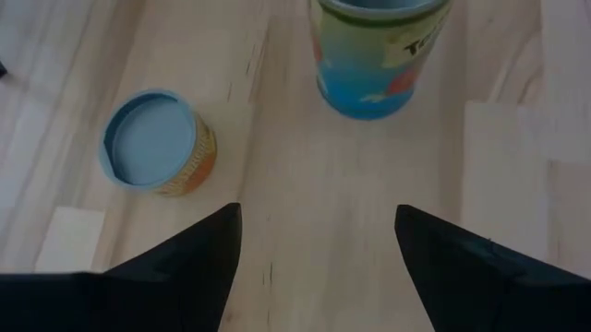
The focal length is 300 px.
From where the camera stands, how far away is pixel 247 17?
0.756ft

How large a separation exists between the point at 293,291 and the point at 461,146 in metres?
0.14

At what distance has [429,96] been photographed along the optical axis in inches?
7.73

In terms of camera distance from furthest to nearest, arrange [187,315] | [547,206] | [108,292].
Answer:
[547,206] → [187,315] → [108,292]

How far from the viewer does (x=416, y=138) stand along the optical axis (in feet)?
0.63

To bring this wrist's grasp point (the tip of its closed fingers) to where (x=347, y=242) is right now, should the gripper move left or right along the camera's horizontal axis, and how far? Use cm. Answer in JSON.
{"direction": "right", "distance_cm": 2.0}

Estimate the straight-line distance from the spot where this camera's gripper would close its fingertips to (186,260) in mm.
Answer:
57

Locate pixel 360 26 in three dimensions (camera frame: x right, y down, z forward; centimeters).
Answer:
(2.4, -5.5, 11.4)

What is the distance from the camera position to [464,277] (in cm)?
7.1

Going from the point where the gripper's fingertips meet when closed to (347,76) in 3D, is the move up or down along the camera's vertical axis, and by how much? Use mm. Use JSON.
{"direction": "up", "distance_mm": 66}

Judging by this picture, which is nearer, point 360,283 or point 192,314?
point 192,314

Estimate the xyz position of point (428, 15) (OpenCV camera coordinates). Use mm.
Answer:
(49, -58, 112)

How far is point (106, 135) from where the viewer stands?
0.18m

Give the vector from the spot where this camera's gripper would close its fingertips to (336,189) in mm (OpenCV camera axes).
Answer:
(15, -6, 81)

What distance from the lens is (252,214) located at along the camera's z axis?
0.19 meters

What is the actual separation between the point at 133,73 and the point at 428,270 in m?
0.25

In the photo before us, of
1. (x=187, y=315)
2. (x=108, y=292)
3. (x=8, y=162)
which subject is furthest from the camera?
(x=8, y=162)

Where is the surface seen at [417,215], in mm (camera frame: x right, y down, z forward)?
(38, 15, 94)

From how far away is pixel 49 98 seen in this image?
239 millimetres

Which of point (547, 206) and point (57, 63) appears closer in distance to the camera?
point (547, 206)

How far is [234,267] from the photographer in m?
0.10

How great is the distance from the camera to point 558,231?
16.8 cm

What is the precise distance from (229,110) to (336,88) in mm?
83

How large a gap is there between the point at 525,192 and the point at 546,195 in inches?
0.43

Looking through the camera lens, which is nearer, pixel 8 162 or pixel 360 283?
pixel 360 283

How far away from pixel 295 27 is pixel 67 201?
21.1cm

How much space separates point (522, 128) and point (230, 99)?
19.2 centimetres
